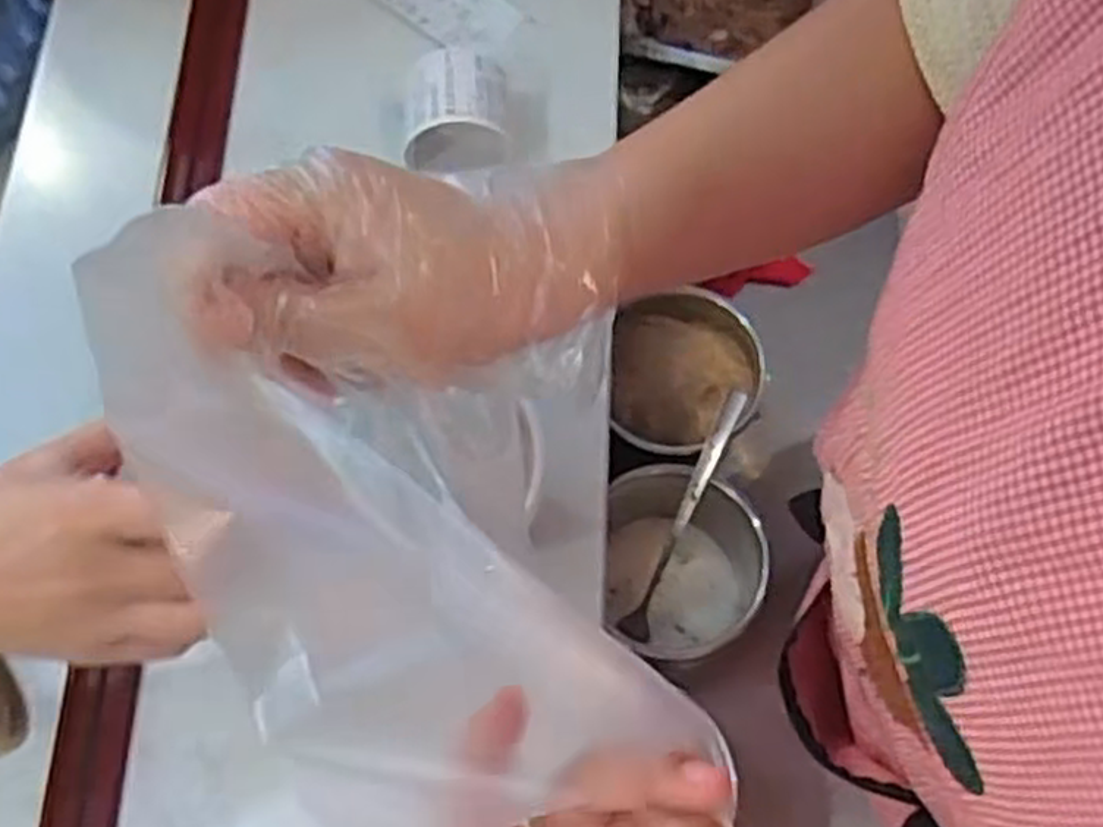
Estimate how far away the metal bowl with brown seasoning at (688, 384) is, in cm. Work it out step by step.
Edges: (688, 289), (688, 458)
True span across the line of sight ≈ 10.9 cm
Span in pixels = 458 - 289 = 169 px
Focal length ≈ 1070 px
Depth = focal length * true span / span in pixels = 1070 * 10.9 / 169 = 69.0 cm
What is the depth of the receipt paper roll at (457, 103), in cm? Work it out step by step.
Edges: (457, 46), (457, 174)
True span across the line of sight ≈ 8.0 cm
Span in pixels = 174 - 46 = 128 px
Depth = focal length * true span / span in pixels = 1070 * 8.0 / 128 = 66.9 cm
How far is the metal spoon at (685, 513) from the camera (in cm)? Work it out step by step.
Edges: (737, 389), (630, 637)
True span across the line of sight ≈ 16.7 cm
Span in pixels = sqrt((737 - 630)^2 + (637 - 389)^2) = 270 px
Depth = focal length * true span / span in pixels = 1070 * 16.7 / 270 = 66.2 cm
